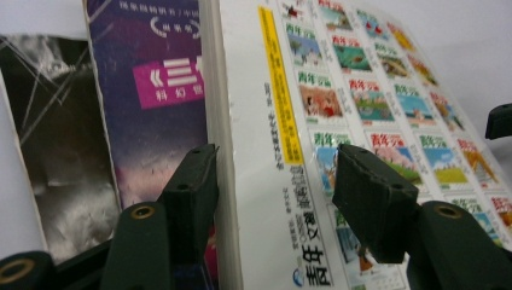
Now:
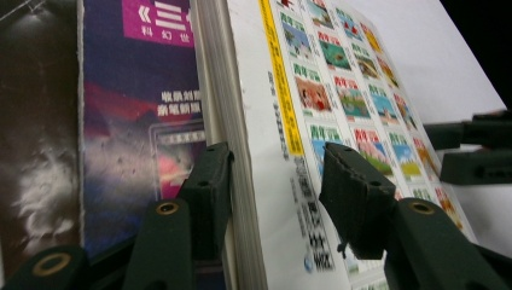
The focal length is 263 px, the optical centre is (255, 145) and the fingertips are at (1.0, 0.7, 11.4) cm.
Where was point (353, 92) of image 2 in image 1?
[372, 94]
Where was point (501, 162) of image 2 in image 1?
out of view
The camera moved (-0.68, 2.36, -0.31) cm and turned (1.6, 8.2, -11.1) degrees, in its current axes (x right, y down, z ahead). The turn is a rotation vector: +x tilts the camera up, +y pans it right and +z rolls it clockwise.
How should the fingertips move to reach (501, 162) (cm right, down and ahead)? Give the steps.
Match in image 1: out of view, so can't triangulate
Depth by eye ~ 16.4 cm
Right of the camera ~ 15.5 cm
Down from the camera ~ 1.1 cm
From the fingertips = (right, down, depth) - fingertips = (15.5, 1.1, 16.4) - (1.0, 0.7, 11.4) = (14.5, 0.4, 5.0) cm
Between the fingers? no
